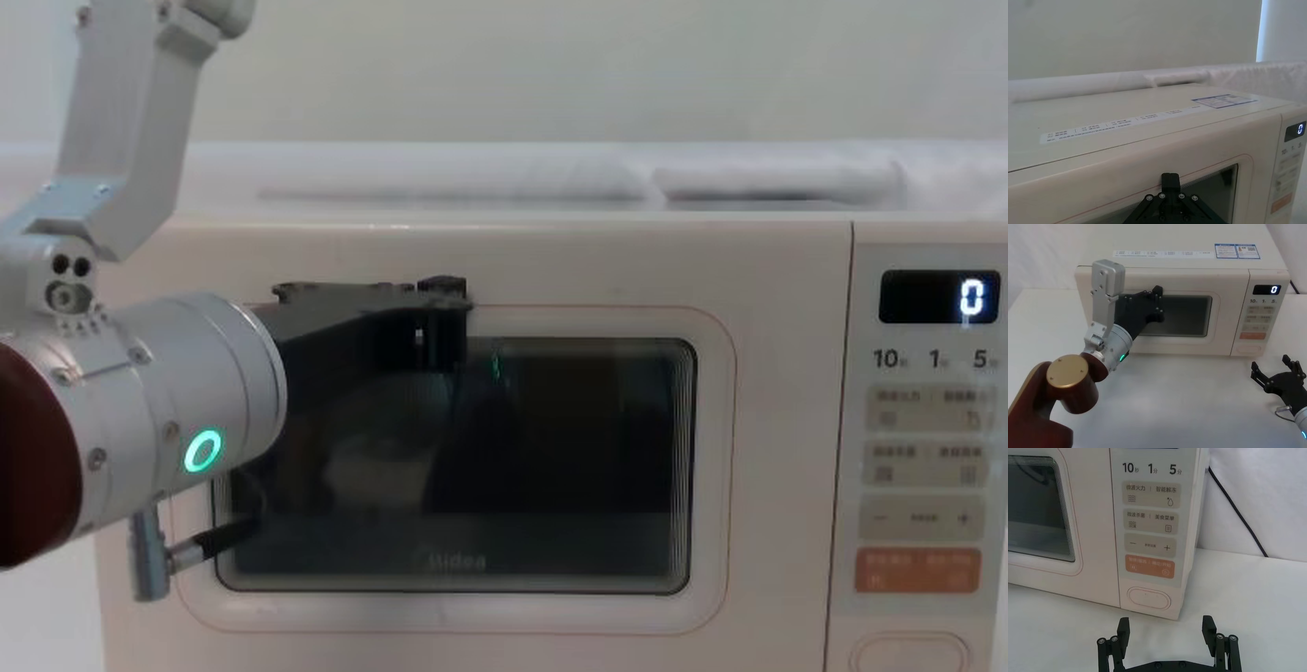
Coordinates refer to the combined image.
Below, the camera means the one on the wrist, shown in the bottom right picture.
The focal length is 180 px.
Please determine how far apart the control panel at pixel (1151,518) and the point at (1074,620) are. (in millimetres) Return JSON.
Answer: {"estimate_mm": 178}
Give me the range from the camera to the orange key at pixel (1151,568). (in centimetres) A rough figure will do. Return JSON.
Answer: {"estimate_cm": 21}
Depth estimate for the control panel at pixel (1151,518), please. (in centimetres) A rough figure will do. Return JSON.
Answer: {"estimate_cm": 18}
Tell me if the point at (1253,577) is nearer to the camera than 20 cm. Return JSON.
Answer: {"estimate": false}
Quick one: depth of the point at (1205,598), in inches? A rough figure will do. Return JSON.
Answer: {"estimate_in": 12}
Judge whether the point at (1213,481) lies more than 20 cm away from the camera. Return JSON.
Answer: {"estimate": true}
